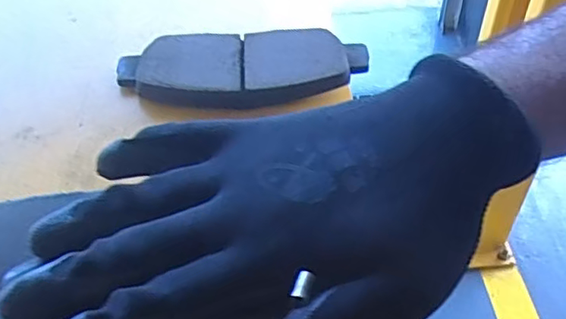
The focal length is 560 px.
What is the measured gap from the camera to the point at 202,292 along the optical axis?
196 mm

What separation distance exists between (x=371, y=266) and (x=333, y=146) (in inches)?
2.02

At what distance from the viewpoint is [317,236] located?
200mm

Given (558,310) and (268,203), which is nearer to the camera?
(268,203)

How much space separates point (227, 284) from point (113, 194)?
66 mm

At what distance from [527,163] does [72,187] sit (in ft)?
0.69

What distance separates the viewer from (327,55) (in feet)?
1.05

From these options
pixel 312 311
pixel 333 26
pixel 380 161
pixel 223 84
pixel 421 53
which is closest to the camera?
pixel 312 311

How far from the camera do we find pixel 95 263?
8.18 inches

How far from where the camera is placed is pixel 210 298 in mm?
198

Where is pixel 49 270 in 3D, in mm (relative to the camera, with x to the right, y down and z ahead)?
(-86, 41, 209)

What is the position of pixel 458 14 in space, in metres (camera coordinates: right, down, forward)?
(0.701, -0.580, 2.256)

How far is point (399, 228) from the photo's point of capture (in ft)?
0.65

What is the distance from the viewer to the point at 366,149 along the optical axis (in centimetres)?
21.6

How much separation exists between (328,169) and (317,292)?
0.153 ft

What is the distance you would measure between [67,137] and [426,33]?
2260mm

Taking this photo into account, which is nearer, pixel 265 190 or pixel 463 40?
pixel 265 190

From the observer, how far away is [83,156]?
0.30 metres

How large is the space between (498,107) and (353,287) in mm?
87

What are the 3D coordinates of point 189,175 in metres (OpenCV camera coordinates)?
(-0.039, 0.007, 0.233)

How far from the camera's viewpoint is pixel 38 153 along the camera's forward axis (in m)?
0.30

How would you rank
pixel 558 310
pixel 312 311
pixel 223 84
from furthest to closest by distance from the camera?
1. pixel 558 310
2. pixel 223 84
3. pixel 312 311

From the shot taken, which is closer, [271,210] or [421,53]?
[271,210]
